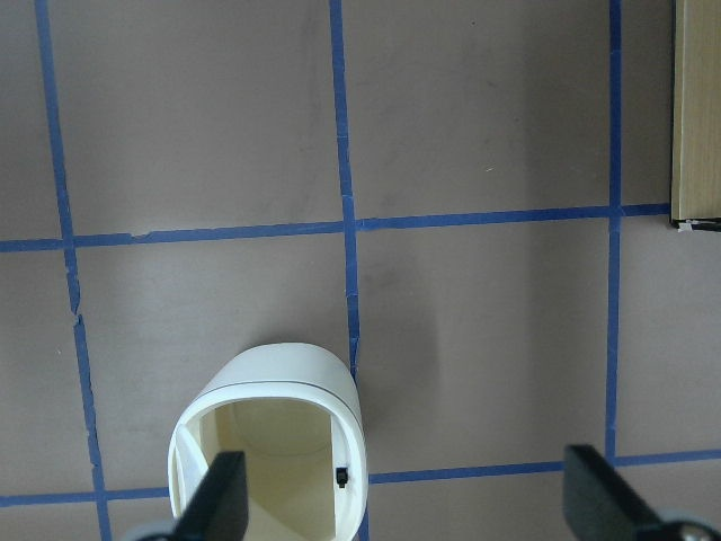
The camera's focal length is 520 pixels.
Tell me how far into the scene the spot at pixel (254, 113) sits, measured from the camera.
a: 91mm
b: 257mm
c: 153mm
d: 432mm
d
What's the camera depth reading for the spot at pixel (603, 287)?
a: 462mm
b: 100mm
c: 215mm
a
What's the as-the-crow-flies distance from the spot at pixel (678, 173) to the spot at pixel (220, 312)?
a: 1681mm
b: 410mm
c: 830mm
b
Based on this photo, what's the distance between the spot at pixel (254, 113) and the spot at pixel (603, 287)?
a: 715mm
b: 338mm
b
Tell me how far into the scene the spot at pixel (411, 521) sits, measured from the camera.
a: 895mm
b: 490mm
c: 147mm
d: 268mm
b
